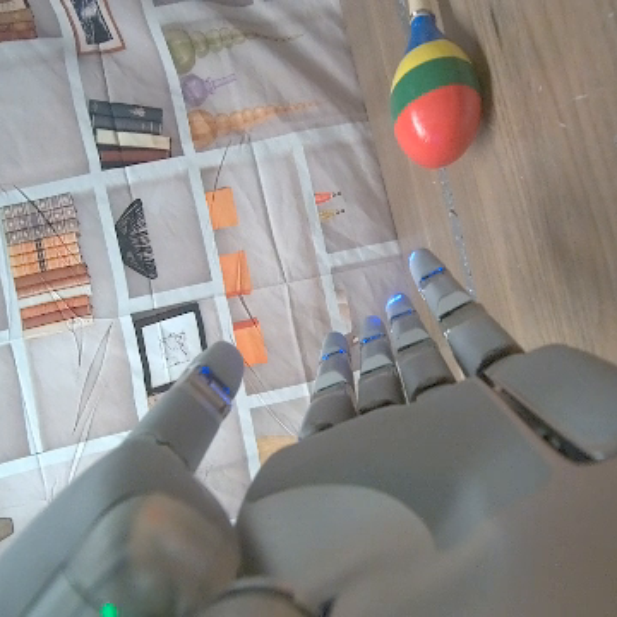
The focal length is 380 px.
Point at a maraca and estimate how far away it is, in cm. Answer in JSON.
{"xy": [434, 100], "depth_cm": 21.9}
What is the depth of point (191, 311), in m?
0.56
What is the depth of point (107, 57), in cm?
58.0
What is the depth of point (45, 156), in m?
0.56
